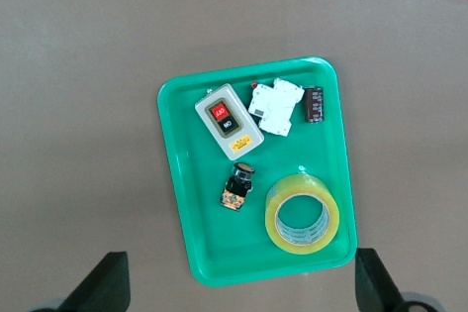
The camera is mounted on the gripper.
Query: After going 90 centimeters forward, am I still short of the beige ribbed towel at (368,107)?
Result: not visible
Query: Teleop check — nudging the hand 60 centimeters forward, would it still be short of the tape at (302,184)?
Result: nope
